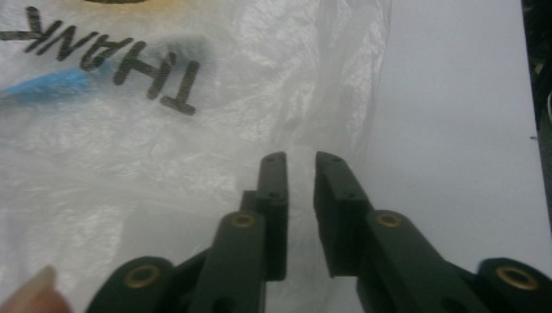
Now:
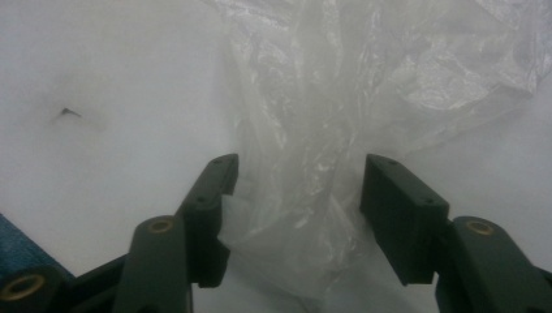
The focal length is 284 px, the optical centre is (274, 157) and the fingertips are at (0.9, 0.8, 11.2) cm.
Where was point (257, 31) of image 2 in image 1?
[47, 266]
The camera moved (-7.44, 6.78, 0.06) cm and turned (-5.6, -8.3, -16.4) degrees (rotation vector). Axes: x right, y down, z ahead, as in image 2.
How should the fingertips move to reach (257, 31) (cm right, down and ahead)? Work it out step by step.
In image 1: (47, 266)
Lens distortion: small
With the camera's turn undone = (47, 266) rotated by (5.6, 8.3, 16.4) degrees = (96, 172)
Disparity in x = 96 − 257 = -161 px
Pixels from centre = 96 − 274 = -178 px
Depth = (focal length × move right − pixels from centre × move ahead) / disparity = (284 × (-7.44) − (-178) × 0.06) / (-161) = (-2112.96 − (-10.68)) / (-161) = -2102.28 / (-161) = 13.1 cm
Right of the camera = (x − centre x) × depth / focal length = (257 − 274) × 13.1 / 284 = -0.8 cm
Down from the camera = (y − centre y) × depth / focal length = (31 − 157) × 13.1 / 284 = -5.8 cm
Offset = (right, down, depth) − fingertips = (-0.8, -5.8, 13.1) − (0.9, 0.8, 11.2) = (-1.7, -6.6, 1.9) cm
Is that point where the fingertips would close? no
